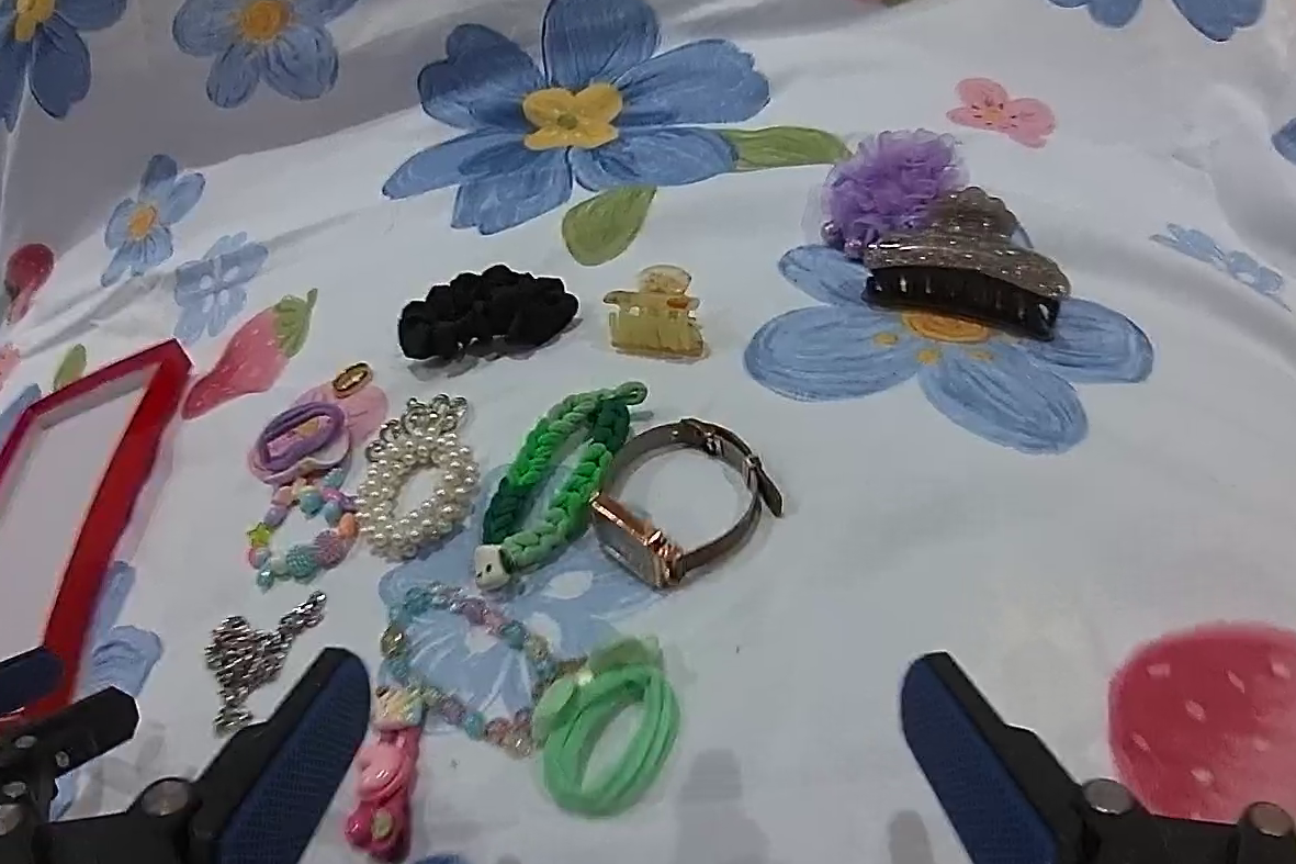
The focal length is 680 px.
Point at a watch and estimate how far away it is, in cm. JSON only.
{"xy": [626, 536], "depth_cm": 21.6}
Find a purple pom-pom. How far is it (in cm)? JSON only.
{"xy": [876, 194], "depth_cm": 29.6}
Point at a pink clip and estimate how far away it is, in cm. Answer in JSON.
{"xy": [375, 828], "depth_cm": 16.3}
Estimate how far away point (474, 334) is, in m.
0.307
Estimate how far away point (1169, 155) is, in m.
0.320
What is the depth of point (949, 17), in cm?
39.6
